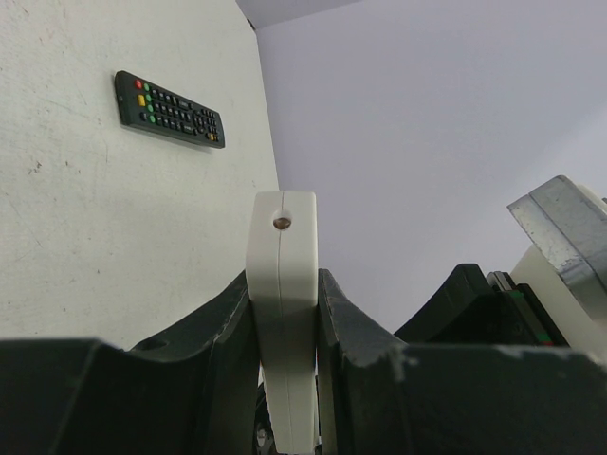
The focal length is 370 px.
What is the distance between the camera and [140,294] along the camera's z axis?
12.38 inches

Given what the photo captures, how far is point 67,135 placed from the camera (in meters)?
0.262

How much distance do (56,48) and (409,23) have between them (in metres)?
0.754

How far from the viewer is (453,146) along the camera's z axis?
2.585ft

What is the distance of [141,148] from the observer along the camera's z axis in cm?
34.9

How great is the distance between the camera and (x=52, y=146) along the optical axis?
248 mm

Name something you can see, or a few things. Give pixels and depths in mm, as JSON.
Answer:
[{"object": "white remote control", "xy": [282, 284], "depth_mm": 104}]

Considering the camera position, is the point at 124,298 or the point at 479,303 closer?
the point at 479,303

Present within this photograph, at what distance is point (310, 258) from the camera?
10.4 centimetres

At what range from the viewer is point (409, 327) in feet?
0.673

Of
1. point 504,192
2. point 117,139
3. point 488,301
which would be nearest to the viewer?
point 488,301

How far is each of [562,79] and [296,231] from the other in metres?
0.881

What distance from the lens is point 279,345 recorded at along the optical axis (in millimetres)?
120

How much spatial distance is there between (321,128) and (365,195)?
0.602 feet

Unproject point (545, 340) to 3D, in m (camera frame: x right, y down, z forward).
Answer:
(0.102, 0.045, 0.153)

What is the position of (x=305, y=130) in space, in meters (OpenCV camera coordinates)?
(0.010, -0.233, 0.858)

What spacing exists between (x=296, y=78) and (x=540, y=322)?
813 millimetres

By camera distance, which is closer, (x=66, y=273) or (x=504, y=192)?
(x=66, y=273)
